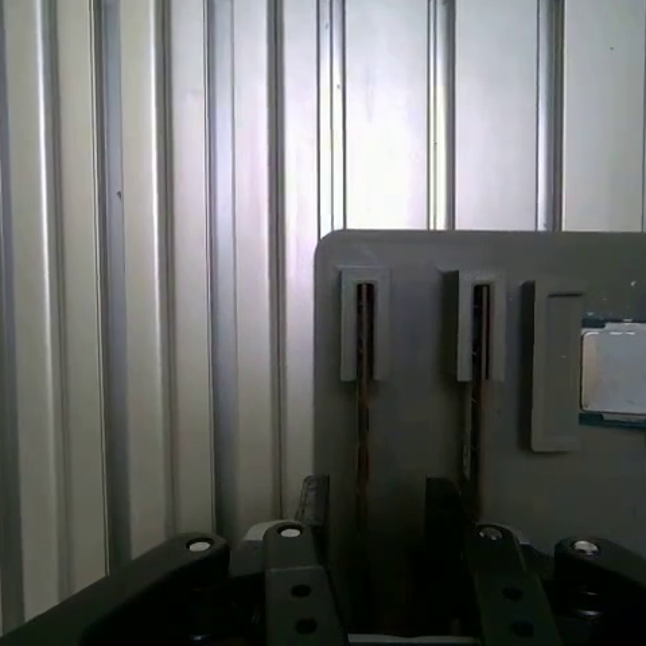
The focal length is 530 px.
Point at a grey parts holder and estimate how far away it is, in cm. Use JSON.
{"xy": [458, 343], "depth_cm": 16.7}
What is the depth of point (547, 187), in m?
0.191
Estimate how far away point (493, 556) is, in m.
0.102
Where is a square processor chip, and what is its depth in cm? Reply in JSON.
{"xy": [634, 360], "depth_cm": 17.8}
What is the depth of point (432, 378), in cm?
18.4
